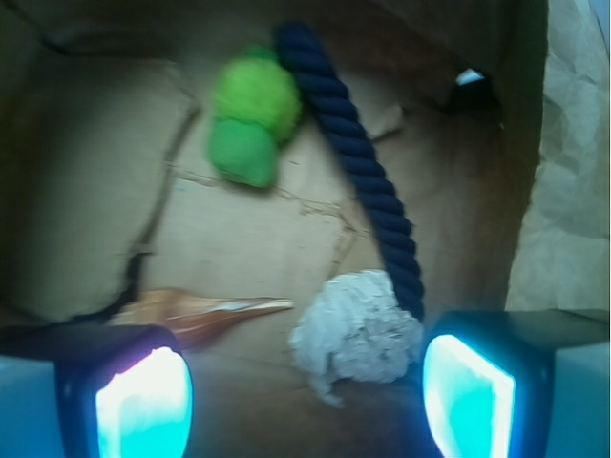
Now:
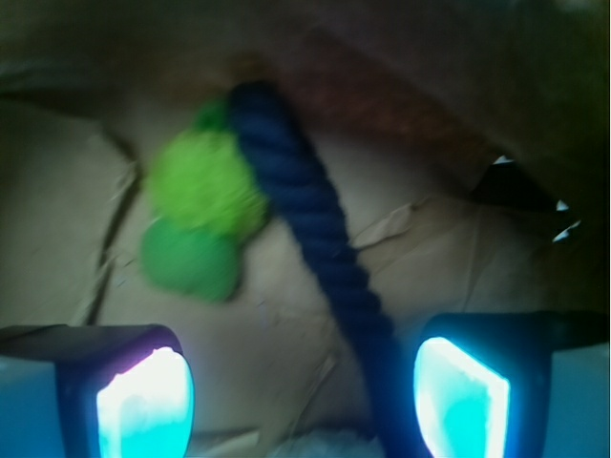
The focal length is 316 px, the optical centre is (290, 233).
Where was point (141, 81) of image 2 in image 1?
[199, 39]
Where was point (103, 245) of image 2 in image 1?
[167, 158]
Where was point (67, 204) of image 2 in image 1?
[137, 131]
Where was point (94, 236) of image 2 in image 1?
[159, 153]
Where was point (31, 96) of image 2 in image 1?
[106, 54]
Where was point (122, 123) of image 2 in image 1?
[183, 70]
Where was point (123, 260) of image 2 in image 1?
[183, 171]
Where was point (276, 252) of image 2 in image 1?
[302, 160]
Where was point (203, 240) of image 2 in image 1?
[256, 131]
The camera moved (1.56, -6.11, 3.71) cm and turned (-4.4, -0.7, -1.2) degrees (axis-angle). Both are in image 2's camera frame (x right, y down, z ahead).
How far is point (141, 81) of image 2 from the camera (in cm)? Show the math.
Match in image 1: (199, 39)
Lens distortion: too large to triangulate
Estimated depth ≈ 13.0 cm
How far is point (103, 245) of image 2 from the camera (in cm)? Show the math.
Match in image 1: (167, 158)
Lens distortion: small
Without the rotation = (167, 158) rotated by (4.4, 0.7, 1.2) degrees = (171, 130)
Shift in y = 130 - 245 = -115 px
Pixels from centre = 130 - 233 = -103 px
Depth = (focal length · move down - pixels from centre · move ahead) / shift = (316 · (-6.11) - (-103) · 3.71) / (-115) = (-1930.76 - (-382.13)) / (-115) = -1548.63 / (-115) = 13.5 cm
